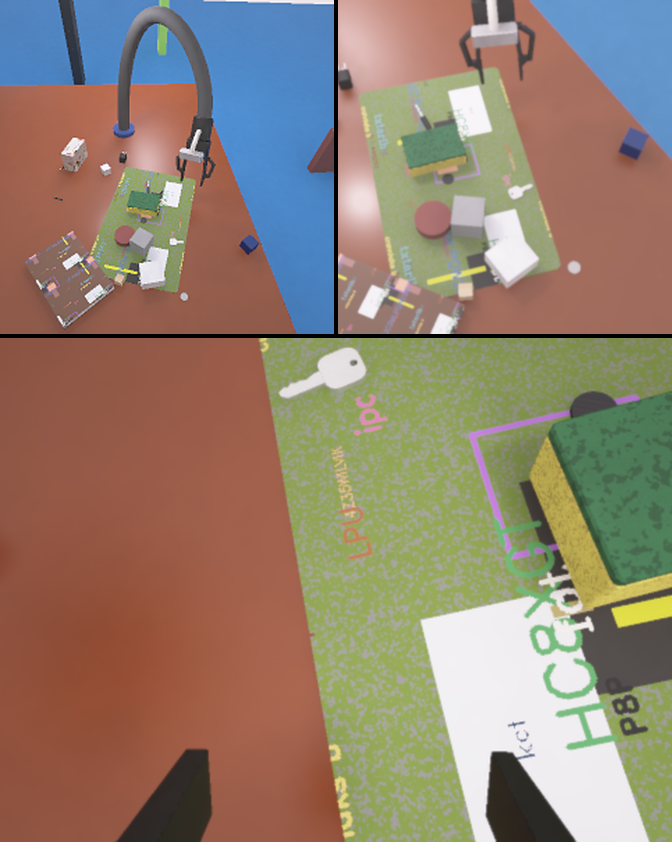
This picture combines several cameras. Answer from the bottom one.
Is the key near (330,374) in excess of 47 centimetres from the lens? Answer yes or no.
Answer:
no
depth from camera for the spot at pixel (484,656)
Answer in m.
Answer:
approx. 0.18 metres
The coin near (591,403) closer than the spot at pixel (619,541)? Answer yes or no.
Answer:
no
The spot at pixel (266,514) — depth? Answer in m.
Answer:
approx. 0.22 metres
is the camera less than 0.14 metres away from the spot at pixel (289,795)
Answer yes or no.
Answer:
no
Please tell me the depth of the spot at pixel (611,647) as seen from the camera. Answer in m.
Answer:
approx. 0.18 metres
